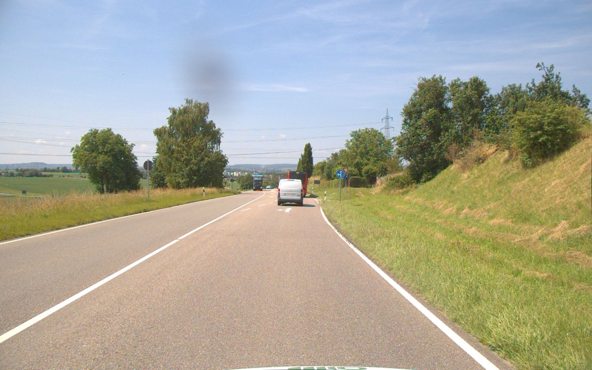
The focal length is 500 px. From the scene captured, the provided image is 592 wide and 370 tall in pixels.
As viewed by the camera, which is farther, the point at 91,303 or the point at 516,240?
the point at 516,240

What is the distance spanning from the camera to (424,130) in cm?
5110

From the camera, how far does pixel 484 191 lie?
1923 centimetres

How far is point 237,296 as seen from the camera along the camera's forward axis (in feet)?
22.5

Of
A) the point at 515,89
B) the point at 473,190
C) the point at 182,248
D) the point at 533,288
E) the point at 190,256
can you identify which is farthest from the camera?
the point at 515,89

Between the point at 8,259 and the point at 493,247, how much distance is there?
10775 millimetres

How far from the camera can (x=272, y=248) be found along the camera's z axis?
38.4ft

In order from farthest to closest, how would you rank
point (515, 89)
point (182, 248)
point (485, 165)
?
point (515, 89) → point (485, 165) → point (182, 248)

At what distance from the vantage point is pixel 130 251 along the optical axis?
36.2 feet

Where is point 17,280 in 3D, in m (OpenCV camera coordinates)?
(-4.38, 1.45, 7.69)

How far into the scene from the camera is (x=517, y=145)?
19.0 metres

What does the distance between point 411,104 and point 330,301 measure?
158 ft

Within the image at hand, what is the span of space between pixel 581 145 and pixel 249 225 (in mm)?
11709

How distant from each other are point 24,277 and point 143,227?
29.8 ft

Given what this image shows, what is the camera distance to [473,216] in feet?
55.1

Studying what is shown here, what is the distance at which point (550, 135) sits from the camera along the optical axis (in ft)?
59.4

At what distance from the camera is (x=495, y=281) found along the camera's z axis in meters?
7.06

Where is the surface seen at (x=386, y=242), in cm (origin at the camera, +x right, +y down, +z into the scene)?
(202, 136, 1172)

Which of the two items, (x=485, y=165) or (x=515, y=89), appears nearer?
(x=485, y=165)

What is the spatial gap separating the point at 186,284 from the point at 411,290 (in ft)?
11.0

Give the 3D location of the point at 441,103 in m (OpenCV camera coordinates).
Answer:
(14.36, -7.69, 50.89)

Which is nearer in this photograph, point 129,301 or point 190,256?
point 129,301

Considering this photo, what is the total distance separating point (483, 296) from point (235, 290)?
3364 millimetres
